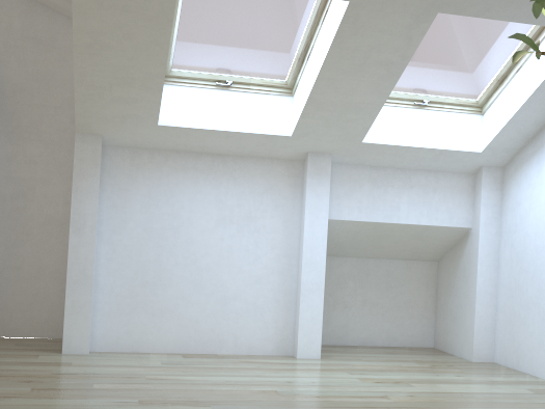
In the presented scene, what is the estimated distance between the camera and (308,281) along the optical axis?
765 centimetres

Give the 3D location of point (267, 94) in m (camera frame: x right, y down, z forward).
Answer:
(-0.04, -0.87, 7.41)

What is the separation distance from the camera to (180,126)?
7.28m

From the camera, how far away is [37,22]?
8344 mm

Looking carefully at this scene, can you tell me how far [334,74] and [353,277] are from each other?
2.76m

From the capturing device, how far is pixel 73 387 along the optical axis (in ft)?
19.0

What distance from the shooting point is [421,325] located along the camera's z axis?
8859 millimetres

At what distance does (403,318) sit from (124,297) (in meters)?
2.78

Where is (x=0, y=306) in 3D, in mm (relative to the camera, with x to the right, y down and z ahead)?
(-2335, 888, 8223)

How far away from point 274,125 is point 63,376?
100 inches

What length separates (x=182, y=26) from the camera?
6.71 metres

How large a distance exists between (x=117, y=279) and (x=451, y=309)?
10.1 ft

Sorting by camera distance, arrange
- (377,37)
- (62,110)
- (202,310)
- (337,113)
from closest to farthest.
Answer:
1. (377,37)
2. (337,113)
3. (202,310)
4. (62,110)

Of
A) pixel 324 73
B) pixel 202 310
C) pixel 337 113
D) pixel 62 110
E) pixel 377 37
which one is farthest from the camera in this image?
pixel 62 110

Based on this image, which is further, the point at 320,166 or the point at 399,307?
the point at 399,307

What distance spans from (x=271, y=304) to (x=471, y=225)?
1.92 m

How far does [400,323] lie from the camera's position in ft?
28.9

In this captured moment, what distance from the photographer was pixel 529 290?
733 cm

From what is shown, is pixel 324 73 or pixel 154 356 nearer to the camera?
pixel 324 73

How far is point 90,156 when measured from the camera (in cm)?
739

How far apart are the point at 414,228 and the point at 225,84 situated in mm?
2137

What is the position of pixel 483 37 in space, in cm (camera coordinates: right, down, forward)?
(158, -125, 680)

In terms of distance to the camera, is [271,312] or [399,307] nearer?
[271,312]
